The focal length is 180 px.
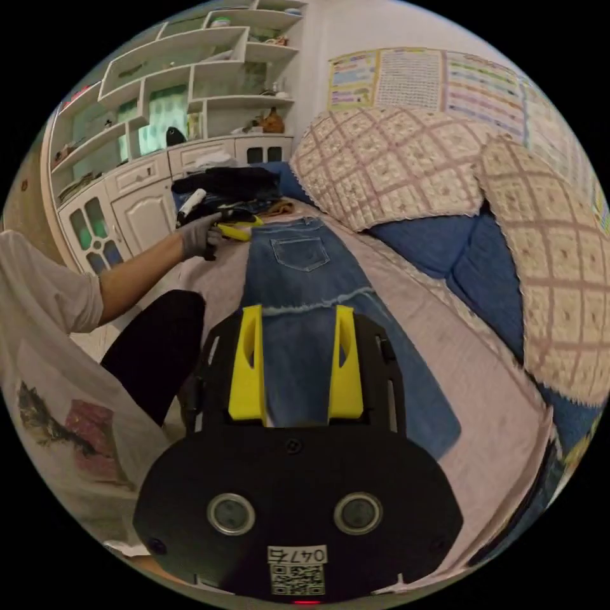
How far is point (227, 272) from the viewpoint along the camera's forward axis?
43.3 cm

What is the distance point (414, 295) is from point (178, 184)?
0.902 metres

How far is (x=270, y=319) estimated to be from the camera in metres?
0.328

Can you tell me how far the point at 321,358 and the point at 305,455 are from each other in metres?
0.246

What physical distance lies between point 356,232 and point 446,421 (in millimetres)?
644

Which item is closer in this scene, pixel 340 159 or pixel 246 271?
pixel 246 271

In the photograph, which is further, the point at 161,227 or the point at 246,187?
the point at 161,227

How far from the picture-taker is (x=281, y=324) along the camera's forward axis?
1.055 feet

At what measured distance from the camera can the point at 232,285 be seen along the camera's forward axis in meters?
0.398

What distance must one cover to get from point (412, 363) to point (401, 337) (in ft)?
0.189

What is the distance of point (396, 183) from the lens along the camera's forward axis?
454 millimetres

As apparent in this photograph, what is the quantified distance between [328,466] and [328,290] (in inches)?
13.65

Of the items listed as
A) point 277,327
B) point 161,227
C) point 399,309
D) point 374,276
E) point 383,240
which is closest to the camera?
point 277,327

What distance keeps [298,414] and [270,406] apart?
0.143 feet

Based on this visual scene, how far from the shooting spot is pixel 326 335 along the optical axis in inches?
12.25

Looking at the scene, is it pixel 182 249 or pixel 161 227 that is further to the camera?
pixel 161 227

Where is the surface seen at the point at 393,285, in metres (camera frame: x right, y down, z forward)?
(0.232, -0.059, 0.432)

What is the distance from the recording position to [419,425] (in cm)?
21.1

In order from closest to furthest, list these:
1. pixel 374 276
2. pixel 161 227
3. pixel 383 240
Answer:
pixel 374 276
pixel 383 240
pixel 161 227

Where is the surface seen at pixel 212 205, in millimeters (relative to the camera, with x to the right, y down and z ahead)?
(-365, -404, 581)

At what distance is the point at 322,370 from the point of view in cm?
27.0

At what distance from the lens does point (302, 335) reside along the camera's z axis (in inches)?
12.17

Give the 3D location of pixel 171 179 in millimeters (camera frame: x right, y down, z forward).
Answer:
(-939, -902, 839)
